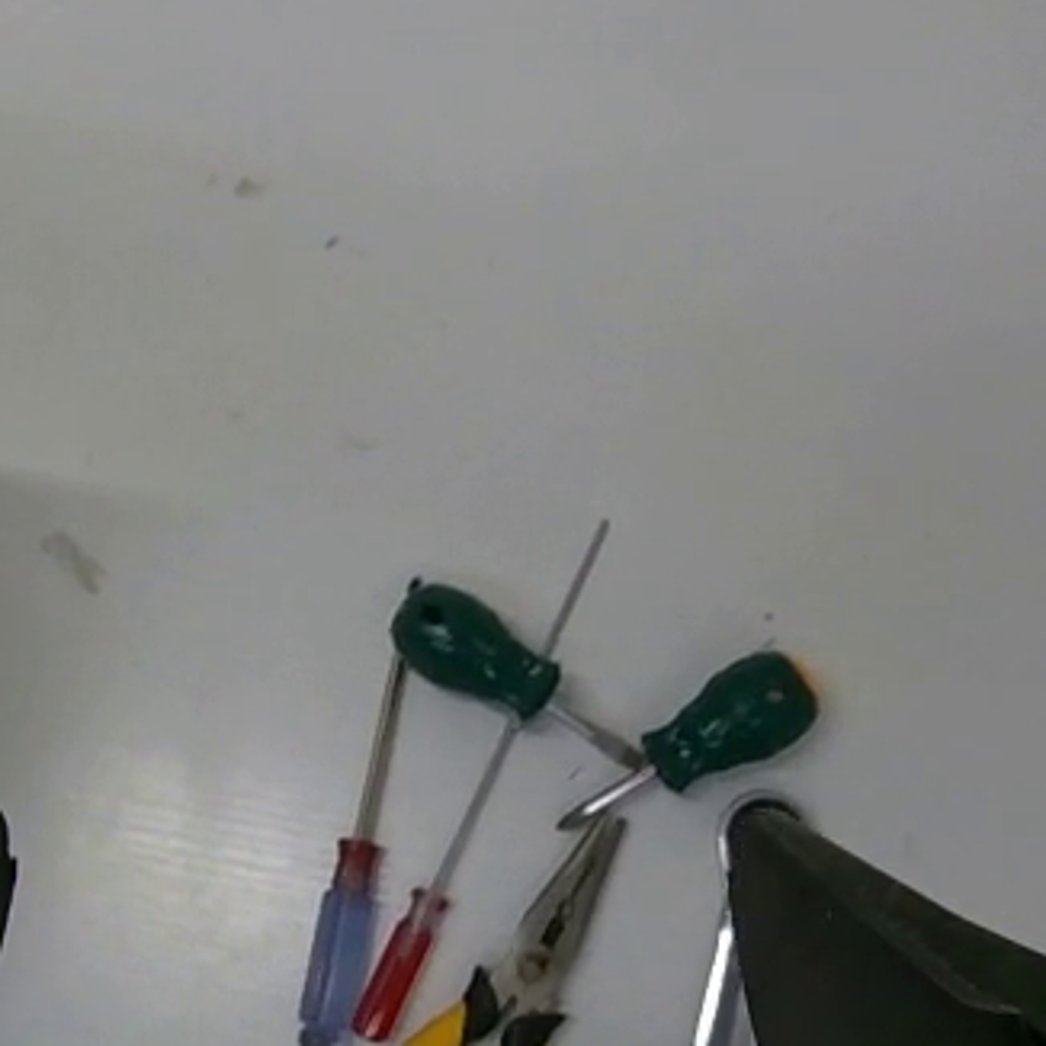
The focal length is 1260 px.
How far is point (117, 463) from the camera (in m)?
0.487
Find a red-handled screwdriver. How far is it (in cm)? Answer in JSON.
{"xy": [389, 989], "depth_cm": 42.9}
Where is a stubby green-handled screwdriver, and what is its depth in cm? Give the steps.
Position in the image: (758, 701)
Endpoints: (559, 826), (807, 677)
Size in pixels = √((807 − 559)² + (826 − 677)²) = 289 px
True size ≈ 9.7 cm
Distance from the camera = focal length × true size ÷ size in pixels = 1260 × 9.7 ÷ 289 = 42.3 cm
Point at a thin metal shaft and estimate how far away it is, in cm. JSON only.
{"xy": [460, 842], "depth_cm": 44.3}
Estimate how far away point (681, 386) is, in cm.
47.5
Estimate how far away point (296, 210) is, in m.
0.504
